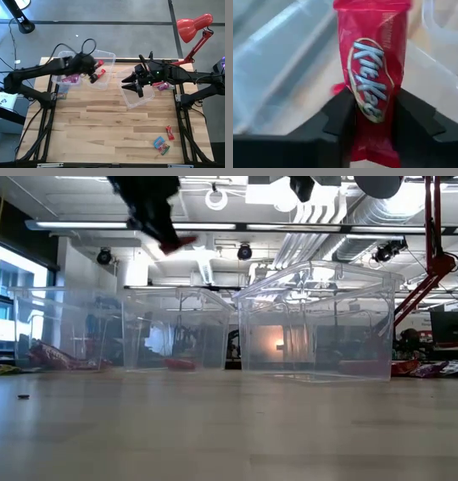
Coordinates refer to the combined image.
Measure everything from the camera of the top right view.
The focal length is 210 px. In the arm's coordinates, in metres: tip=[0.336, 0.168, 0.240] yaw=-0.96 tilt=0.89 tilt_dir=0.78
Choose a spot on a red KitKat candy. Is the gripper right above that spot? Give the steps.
Red KitKat candy: at (372, 69)
Going straight down, the gripper lands at: (374, 94)
Offset right in the image ≈ 0.004 m
Offset up in the image ≈ 0.000 m
Image right, in the arm's axes = (cos(yaw), sin(yaw)) = (cos(-0.96), sin(-0.96)) = (0.574, -0.819)
Image up, in the arm's axes = (-sin(yaw), cos(yaw)) = (0.819, 0.574)
Move = offset right × image right + offset up × image up = 0.004 × (0.574, -0.819) + 0.000 × (0.819, 0.574) = (0.002, -0.003) m
New position = tip + move = (0.336, 0.168) + (0.002, -0.003) = (0.338, 0.165) m
Length of the move = √(0.002² + (-0.003)²) = 0.004 m
Lined up (within 0.02 m)? 0.004 < 0.02, so yes
